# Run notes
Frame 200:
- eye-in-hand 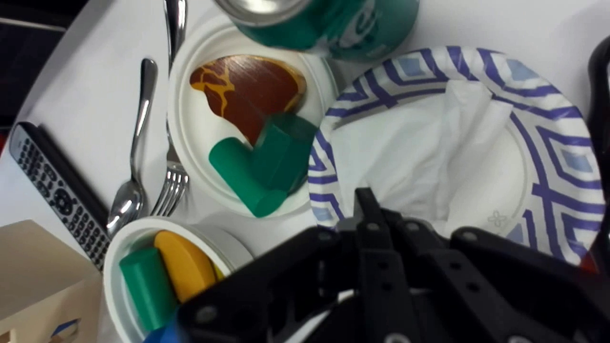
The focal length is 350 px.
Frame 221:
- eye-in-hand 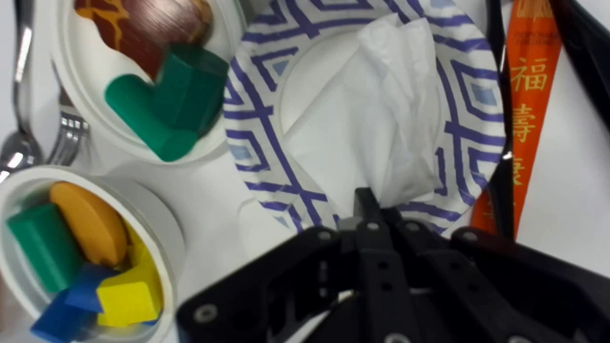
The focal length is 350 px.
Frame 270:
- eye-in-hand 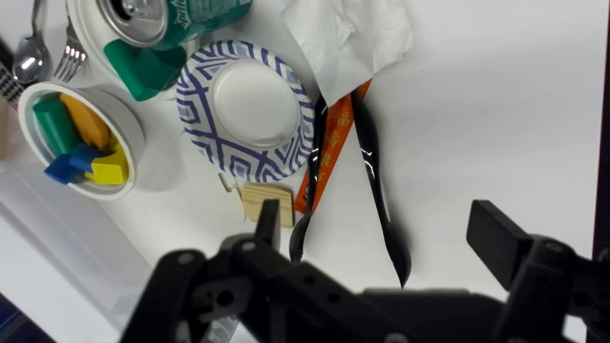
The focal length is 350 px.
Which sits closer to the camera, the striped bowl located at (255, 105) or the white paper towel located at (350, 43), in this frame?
the white paper towel
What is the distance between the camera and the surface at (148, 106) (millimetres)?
around 424 mm
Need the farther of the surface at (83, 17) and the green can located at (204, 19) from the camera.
the surface at (83, 17)
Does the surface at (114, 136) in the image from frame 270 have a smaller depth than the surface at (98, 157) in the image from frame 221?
no
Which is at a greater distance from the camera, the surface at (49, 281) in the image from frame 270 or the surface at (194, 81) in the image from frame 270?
the surface at (49, 281) in the image from frame 270
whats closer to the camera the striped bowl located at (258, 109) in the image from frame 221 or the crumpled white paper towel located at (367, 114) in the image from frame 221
the crumpled white paper towel
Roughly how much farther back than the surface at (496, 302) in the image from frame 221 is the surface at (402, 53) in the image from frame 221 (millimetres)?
around 77 mm
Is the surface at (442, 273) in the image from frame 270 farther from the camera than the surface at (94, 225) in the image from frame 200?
yes
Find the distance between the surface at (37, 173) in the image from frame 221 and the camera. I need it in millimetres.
around 228 mm
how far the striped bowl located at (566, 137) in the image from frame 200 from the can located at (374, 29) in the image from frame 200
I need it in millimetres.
around 105 mm
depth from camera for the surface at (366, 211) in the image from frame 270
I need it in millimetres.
around 414 mm
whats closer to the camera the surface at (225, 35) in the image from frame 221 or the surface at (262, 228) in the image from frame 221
the surface at (225, 35) in the image from frame 221
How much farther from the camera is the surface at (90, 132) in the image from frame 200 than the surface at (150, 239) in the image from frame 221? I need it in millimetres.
138 mm
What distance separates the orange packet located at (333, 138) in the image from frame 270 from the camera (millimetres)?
around 367 mm
